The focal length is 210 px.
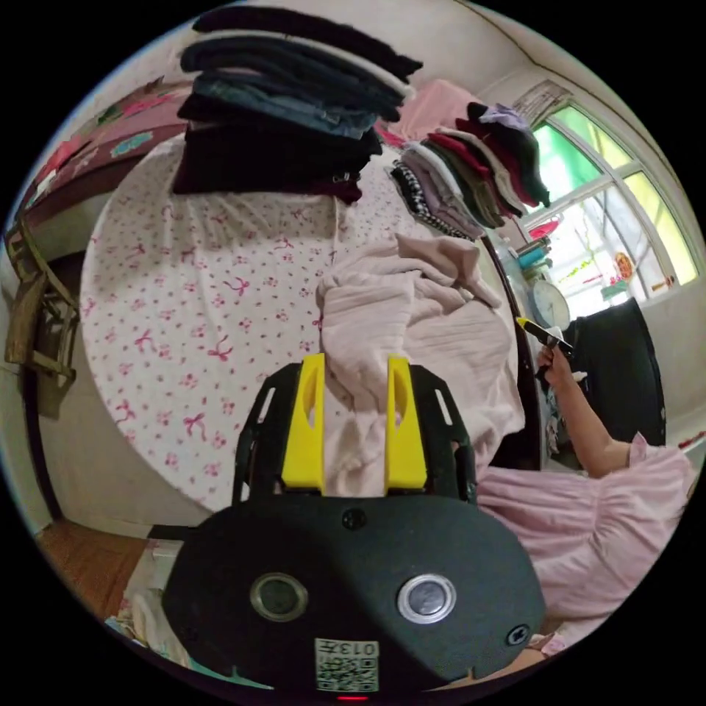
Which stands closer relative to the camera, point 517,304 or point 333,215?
point 333,215

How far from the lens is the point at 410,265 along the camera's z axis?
0.40m

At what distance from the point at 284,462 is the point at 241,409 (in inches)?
7.68

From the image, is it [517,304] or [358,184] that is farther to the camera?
[517,304]

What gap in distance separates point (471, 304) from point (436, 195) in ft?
1.22

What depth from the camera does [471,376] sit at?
17.82 inches

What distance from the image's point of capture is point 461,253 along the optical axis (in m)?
0.42

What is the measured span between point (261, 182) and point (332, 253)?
20.2cm

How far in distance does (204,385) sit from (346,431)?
195mm

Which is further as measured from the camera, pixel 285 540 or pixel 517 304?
pixel 517 304

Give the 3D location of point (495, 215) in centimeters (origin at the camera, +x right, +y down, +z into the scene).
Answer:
(51.1, -52.4, 53.9)

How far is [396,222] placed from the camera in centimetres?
48.2

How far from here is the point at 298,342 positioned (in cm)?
28.0

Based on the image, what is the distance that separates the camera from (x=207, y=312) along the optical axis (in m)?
0.23

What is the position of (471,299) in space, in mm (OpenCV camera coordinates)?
(313, -160, 491)

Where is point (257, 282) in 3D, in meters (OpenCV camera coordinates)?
(-0.141, -0.110, 0.267)

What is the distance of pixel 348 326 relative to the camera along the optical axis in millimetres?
292

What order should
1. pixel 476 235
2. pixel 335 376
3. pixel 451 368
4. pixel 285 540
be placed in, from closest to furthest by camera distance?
pixel 285 540 < pixel 335 376 < pixel 451 368 < pixel 476 235

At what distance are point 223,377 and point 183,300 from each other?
120 mm

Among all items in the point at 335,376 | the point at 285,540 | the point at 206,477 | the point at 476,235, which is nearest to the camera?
the point at 285,540

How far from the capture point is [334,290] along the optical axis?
0.31 metres

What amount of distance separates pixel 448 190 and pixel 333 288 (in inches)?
20.59

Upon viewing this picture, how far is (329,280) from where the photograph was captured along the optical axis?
31.5 centimetres
